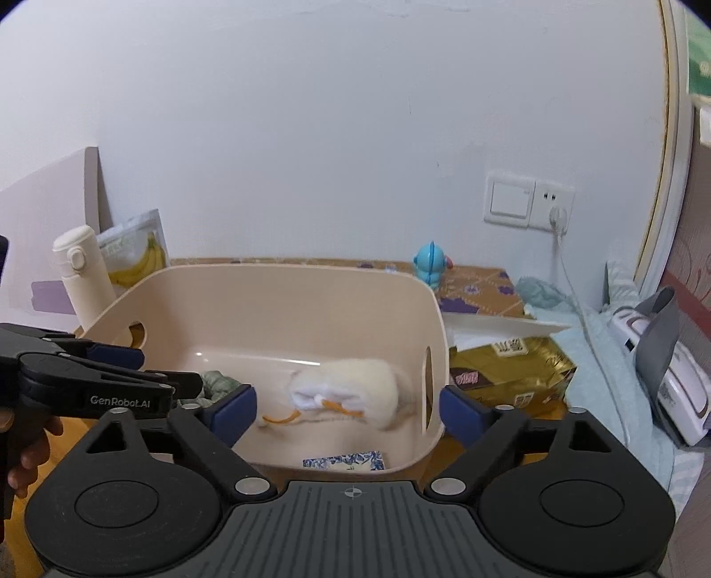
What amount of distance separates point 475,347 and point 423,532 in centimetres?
25.8

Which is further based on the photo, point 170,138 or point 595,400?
point 170,138

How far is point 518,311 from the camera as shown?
450 mm

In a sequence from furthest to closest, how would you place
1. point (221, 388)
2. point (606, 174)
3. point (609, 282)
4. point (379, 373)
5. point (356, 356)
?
point (609, 282)
point (606, 174)
point (356, 356)
point (221, 388)
point (379, 373)

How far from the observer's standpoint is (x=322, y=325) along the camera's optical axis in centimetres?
33.9

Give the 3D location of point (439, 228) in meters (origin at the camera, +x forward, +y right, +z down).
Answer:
(0.550, 0.153, -0.147)

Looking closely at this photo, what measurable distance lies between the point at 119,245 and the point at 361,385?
39.4cm

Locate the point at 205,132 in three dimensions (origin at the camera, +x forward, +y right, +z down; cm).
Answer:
(48.9, -25.9, -32.2)

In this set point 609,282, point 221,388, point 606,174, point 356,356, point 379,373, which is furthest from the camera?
point 609,282

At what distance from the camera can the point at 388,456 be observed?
0.864ft

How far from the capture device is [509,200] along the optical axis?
1.634 feet

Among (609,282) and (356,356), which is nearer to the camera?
(356,356)

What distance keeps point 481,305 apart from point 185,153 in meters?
0.578

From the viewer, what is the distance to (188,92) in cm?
44.4

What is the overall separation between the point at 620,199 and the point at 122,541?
740 millimetres

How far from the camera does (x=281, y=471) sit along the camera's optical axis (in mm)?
143

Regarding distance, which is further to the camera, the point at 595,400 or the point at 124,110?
the point at 124,110

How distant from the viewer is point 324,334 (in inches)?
13.53

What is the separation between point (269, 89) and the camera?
0.442m

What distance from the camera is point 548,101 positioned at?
0.392 meters

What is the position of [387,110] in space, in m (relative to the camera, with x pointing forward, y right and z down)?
(0.450, 0.058, -0.317)

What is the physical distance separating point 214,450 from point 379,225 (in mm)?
531

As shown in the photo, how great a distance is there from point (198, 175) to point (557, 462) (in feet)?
2.130
